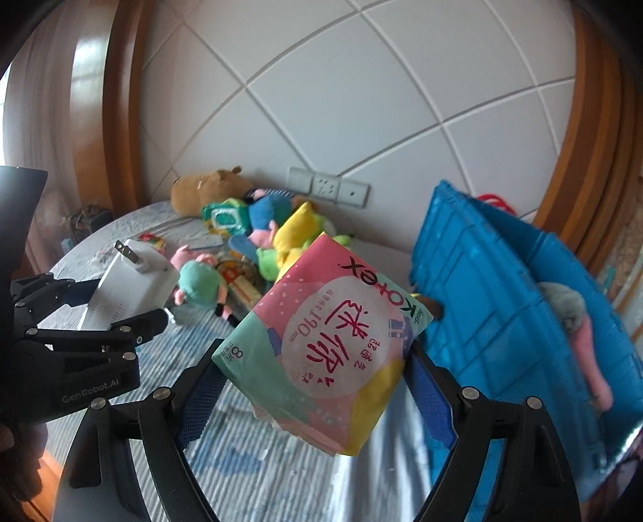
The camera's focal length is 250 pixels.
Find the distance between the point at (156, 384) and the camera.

0.328 metres.

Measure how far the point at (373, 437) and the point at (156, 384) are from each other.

0.369 metres.

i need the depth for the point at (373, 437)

0.323 metres.

